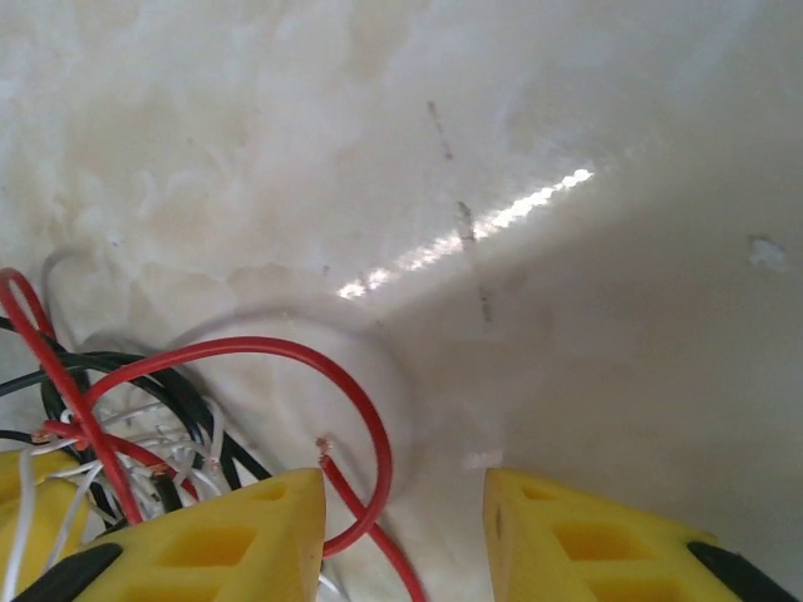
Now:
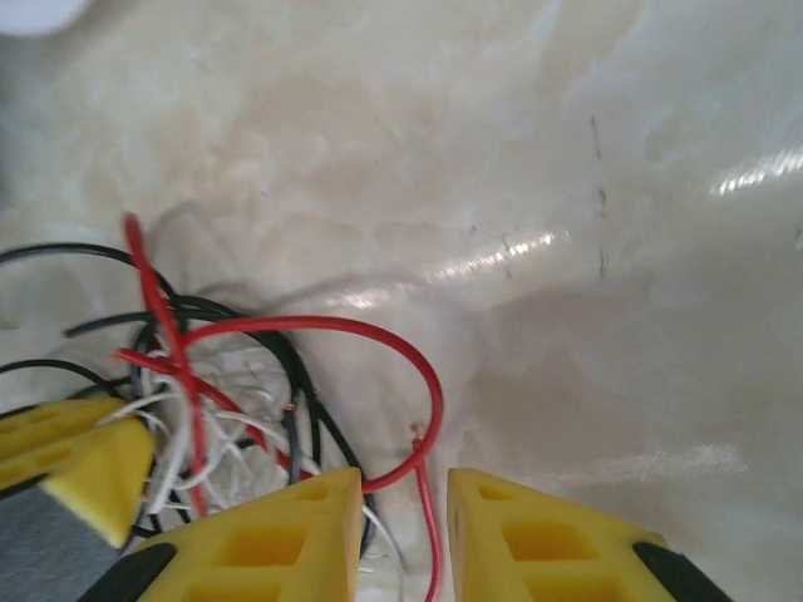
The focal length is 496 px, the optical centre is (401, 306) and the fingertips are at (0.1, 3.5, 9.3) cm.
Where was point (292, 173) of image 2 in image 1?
[133, 219]
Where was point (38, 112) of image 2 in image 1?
out of view
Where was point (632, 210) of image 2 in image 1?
[508, 224]
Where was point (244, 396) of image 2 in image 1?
[164, 453]
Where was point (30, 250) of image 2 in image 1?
out of view
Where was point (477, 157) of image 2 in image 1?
[307, 175]
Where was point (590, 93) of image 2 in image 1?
[418, 68]
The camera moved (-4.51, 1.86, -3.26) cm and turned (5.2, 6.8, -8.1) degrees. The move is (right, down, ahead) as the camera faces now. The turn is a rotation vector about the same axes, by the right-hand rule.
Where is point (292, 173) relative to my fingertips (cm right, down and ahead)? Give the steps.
Same point in image 1: (133, 219)
Lens distortion: small
Corrected for the turn = (133, 219) rotated by (-5.2, -6.8, 8.1) degrees = (70, 217)
Disparity in x = 70 - 292 = -222 px
Pixels from centre = 70 - 401 = -331 px
Depth = (focal length * move right - pixels from centre * move ahead) / disparity = (496 * (-4.51) - (-331) * (-3.26)) / (-222) = (-2236.96 - 1079.06) / (-222) = -3316.02 / (-222) = 14.9 cm
Right of the camera = (x - centre x) * depth / focal length = (292 - 401) * 14.9 / 496 = -3.3 cm
Down from the camera = (y - centre y) * depth / focal length = (173 - 306) * 14.9 / 496 = -4.0 cm
Offset = (right, down, depth) - fingertips = (-3.3, -4.0, 14.9) - (0.1, 3.5, 9.3) = (-3.4, -7.5, 5.6) cm
Between the fingers? no
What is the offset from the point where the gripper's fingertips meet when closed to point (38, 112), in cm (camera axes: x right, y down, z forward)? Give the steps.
Same point in image 1: out of view, so can't triangulate
Depth by eye: about 18.6 cm
Right of the camera: about -13.9 cm
Down from the camera: about -7.4 cm
Offset = (right, down, depth) - fingertips = (-13.9, -7.4, 18.6) - (0.1, 3.5, 9.3) = (-14.0, -10.9, 9.3) cm
Between the fingers? no
